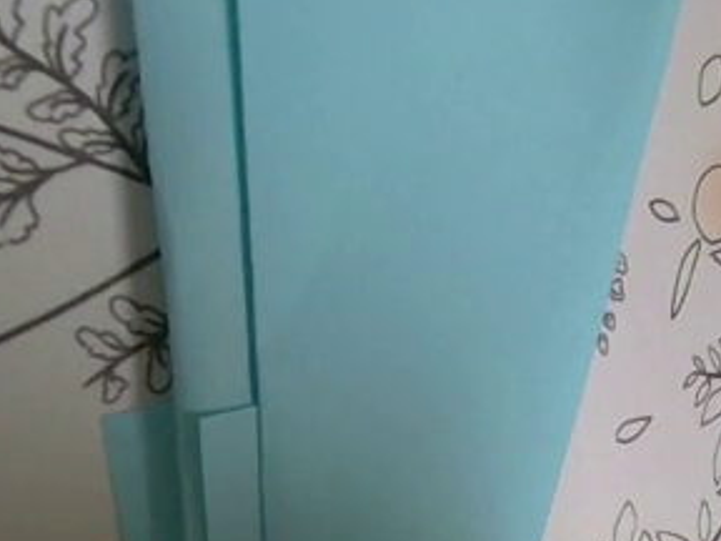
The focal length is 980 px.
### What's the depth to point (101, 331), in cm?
~7.2 cm

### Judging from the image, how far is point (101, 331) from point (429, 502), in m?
~0.034 m

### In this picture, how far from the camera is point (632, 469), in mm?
~104 mm

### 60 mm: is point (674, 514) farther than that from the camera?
yes

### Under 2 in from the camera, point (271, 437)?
no

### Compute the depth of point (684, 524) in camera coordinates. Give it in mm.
~109 mm

